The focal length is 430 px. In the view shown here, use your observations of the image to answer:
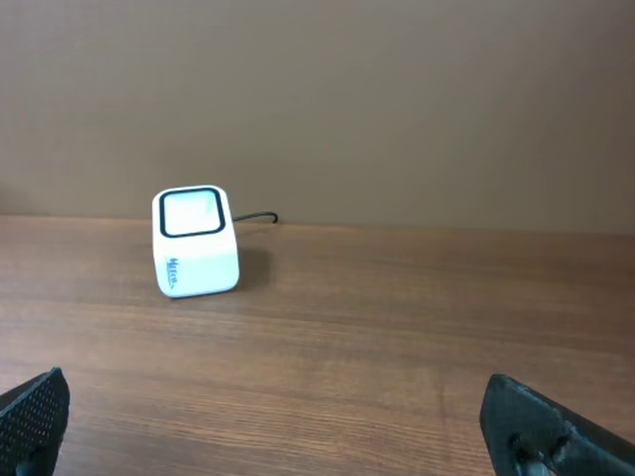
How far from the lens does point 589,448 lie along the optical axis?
68 mm

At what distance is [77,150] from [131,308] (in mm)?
316

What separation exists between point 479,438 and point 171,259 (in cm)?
31.5

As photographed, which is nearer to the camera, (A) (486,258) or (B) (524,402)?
(B) (524,402)

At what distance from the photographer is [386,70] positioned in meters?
0.530

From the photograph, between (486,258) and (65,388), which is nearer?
(65,388)

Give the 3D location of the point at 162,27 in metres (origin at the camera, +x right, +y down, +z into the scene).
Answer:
(-0.197, -0.267, 0.522)

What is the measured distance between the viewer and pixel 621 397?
0.342m

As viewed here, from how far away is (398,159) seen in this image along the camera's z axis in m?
0.581

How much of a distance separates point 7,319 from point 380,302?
0.388 m

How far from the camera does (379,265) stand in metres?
0.521

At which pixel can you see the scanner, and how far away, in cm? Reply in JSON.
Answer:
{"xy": [196, 241], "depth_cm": 44.5}

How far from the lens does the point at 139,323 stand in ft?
1.353

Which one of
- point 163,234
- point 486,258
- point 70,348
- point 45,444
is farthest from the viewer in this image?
point 486,258

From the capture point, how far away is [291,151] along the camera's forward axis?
0.587 m

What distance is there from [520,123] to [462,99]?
77mm

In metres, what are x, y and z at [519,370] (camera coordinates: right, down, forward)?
(0.162, 0.108, 0.364)

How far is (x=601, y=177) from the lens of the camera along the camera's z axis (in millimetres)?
572
